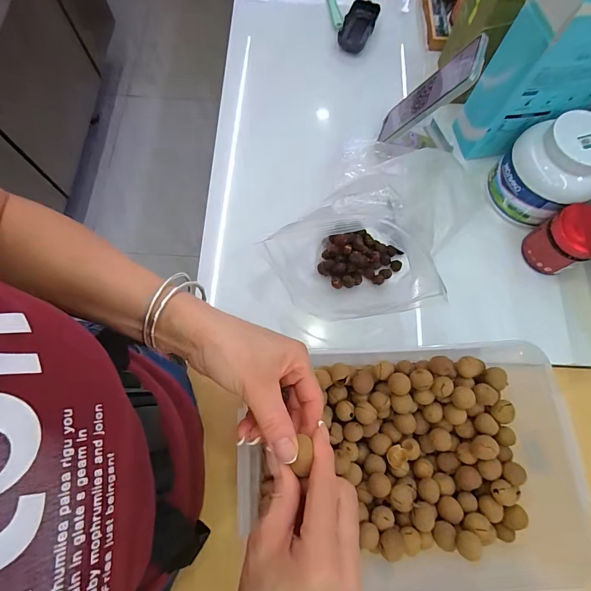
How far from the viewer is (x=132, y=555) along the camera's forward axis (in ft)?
0.613

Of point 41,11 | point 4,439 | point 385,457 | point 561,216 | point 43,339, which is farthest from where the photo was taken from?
point 41,11

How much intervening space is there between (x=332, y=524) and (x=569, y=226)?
46.5cm

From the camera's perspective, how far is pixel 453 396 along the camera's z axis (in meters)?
0.381

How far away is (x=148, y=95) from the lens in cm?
157.2

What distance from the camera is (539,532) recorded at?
40.0cm

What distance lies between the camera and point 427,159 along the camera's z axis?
0.440 m

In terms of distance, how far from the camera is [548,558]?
380mm

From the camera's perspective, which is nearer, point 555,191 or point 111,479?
point 111,479

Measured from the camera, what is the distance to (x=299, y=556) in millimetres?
192

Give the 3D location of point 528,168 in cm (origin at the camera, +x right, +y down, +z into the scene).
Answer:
(32.0, -17.4, 47.3)

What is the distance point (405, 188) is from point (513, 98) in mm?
180

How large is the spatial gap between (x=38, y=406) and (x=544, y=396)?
1.793ft

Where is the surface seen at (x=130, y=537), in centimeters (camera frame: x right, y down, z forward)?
(-8.9, 13.0, 18.6)

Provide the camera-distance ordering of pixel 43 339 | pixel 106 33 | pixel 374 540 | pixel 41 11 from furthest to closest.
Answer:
pixel 106 33 > pixel 41 11 > pixel 374 540 > pixel 43 339

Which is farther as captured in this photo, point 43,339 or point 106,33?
point 106,33

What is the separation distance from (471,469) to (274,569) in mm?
276

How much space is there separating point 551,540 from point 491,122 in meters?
0.526

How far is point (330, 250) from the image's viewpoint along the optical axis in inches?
18.51

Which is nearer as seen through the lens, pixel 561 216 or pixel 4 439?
pixel 4 439

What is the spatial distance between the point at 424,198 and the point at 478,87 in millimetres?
196

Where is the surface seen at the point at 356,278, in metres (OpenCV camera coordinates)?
(0.085, -0.023, 0.477)

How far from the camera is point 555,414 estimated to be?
1.471 feet
